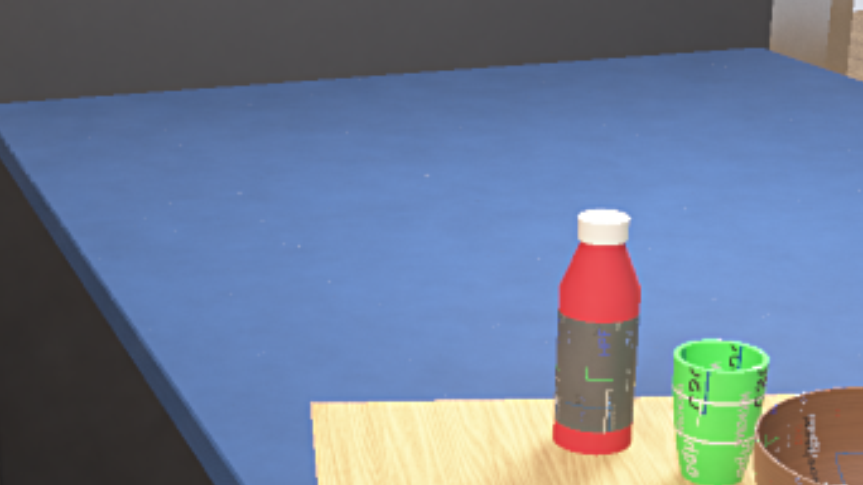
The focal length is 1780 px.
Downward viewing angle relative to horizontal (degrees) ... 17
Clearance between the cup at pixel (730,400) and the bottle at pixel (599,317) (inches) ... 1.2
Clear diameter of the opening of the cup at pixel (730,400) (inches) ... 1.9
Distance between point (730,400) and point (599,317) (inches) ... 3.7
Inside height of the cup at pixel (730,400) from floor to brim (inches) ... 2.7
